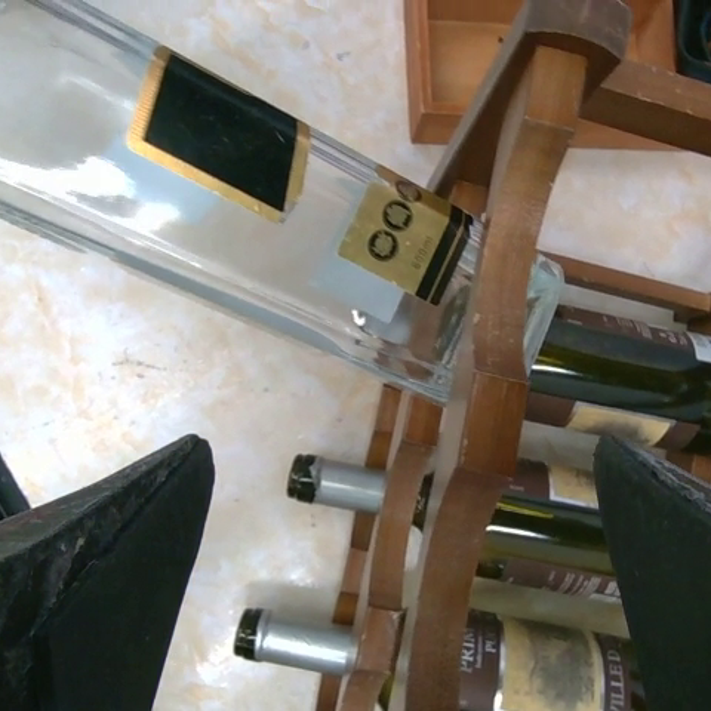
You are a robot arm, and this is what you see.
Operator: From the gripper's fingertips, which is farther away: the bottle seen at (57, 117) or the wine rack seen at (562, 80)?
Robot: The bottle
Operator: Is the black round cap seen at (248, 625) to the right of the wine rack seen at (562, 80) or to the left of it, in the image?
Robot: Left
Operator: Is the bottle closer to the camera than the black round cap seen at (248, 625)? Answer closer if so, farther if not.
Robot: Closer
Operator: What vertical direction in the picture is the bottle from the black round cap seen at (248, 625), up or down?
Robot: Up
